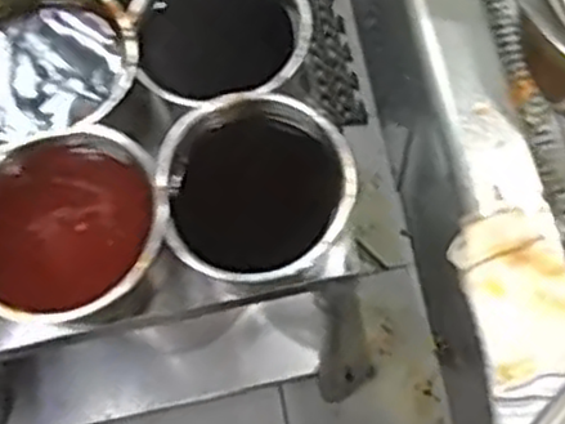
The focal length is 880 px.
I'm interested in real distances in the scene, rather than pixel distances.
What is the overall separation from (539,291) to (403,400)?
2.689 feet

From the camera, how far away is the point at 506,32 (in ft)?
2.99

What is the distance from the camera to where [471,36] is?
2.904ft

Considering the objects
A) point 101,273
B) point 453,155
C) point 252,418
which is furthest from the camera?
point 252,418

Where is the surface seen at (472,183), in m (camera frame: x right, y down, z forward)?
(0.182, -0.027, 0.824)

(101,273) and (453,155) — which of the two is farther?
(453,155)

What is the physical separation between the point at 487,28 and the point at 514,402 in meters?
0.39

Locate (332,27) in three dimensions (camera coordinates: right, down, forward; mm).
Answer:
(107, -392, 1833)

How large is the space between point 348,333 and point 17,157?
93.1 cm

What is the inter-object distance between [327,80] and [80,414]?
0.81 m

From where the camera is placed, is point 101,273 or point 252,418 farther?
point 252,418

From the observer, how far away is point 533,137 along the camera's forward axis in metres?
0.87

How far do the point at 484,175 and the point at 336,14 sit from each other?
1087mm

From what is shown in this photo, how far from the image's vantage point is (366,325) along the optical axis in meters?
1.57

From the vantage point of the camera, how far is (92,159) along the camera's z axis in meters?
0.75

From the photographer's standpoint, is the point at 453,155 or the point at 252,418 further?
the point at 252,418

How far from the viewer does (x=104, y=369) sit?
4.311ft

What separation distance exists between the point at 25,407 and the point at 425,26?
2.593ft

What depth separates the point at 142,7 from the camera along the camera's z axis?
2.603ft

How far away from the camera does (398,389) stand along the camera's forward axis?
1532 millimetres

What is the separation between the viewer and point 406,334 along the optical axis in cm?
155.2

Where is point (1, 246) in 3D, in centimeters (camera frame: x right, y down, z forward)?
(-22.9, 2.6, 76.3)

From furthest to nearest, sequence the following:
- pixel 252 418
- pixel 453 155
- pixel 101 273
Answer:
pixel 252 418, pixel 453 155, pixel 101 273
